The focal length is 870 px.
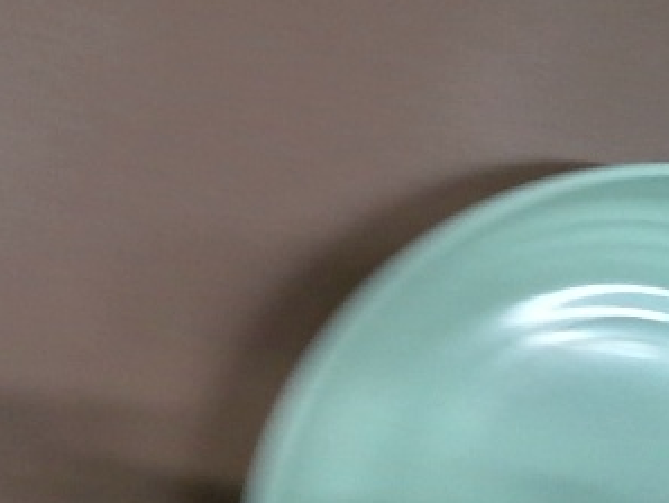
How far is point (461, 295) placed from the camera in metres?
0.22

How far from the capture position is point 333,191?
230 mm

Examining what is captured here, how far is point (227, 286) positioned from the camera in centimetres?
22.7

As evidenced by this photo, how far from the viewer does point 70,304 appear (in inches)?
8.64

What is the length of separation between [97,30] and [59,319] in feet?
0.25

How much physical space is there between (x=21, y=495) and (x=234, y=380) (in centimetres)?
6.4

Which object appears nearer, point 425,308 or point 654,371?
point 425,308

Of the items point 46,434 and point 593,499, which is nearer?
point 46,434

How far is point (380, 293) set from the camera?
0.676 feet

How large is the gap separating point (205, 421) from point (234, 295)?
0.03 metres

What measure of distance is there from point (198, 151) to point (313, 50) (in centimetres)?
3.9

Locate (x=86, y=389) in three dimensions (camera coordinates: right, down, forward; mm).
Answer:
(-65, 36, 221)

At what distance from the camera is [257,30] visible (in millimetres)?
224

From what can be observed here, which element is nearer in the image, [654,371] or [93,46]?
[93,46]

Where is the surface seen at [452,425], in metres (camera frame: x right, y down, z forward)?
(0.030, 0.045, 0.233)

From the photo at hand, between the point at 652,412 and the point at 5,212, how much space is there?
0.583 ft

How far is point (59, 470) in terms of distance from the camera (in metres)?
0.22

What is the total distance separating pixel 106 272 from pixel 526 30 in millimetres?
126

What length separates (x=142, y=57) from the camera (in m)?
0.22

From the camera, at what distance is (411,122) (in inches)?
9.16

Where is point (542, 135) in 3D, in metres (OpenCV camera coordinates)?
(0.053, -0.030, 0.239)
